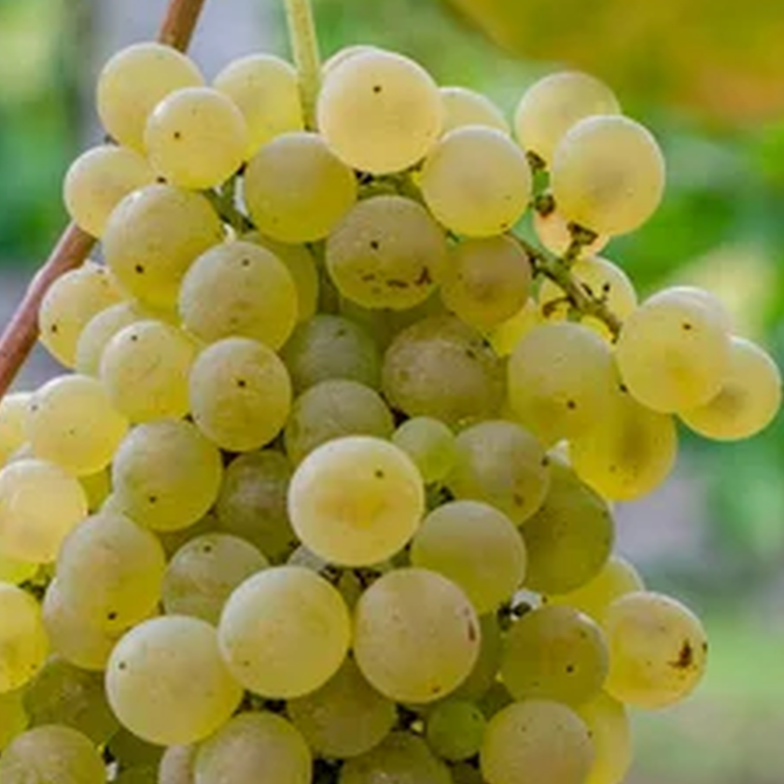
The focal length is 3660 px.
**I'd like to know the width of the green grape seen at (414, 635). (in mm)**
15 mm.

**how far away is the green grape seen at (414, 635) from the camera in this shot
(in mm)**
401 mm.

